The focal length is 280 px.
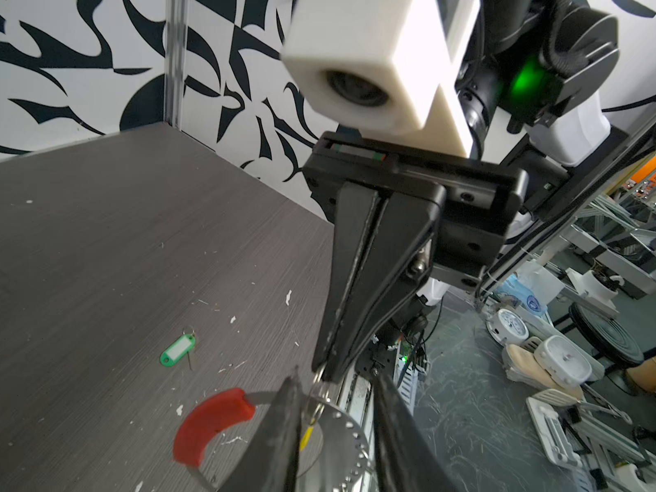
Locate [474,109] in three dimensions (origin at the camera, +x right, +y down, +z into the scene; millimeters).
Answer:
(83, -72, 150)

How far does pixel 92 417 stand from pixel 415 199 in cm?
42.2

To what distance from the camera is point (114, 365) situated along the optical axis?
367mm

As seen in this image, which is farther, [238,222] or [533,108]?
[238,222]

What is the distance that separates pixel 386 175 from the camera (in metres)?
0.123

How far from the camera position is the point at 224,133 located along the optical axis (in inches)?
32.11

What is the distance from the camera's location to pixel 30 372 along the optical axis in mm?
334

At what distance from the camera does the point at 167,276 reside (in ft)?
1.559

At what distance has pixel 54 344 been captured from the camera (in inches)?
14.13

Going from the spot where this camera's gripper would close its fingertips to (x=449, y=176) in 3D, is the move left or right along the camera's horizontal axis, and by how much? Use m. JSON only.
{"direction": "right", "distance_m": 0.052}

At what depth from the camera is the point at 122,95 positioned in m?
0.677

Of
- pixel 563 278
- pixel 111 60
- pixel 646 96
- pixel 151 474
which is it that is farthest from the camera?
pixel 563 278

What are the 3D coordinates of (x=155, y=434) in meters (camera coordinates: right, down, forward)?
(-0.203, 0.206, 0.338)

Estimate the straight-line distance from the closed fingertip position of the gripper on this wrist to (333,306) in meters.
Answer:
0.032

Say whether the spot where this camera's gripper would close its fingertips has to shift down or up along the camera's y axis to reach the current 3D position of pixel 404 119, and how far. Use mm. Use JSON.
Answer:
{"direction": "up", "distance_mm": 79}

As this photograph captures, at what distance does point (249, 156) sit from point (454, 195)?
797 mm

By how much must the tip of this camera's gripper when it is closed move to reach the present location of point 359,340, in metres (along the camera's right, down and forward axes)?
(0.013, -0.007, 0.031)

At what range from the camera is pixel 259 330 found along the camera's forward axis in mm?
472

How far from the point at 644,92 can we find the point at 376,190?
27.90 inches

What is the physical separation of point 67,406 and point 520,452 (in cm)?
68.7

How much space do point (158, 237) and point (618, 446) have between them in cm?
101.3

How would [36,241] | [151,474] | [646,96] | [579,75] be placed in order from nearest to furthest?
[579,75] < [151,474] < [36,241] < [646,96]

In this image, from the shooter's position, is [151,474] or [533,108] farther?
[151,474]

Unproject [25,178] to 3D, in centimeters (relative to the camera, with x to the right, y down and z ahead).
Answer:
(-53.6, -11.2, 50.0)

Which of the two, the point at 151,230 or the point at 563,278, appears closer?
the point at 151,230

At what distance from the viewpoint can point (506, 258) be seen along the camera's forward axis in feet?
2.286

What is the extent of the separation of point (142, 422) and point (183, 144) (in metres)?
0.645
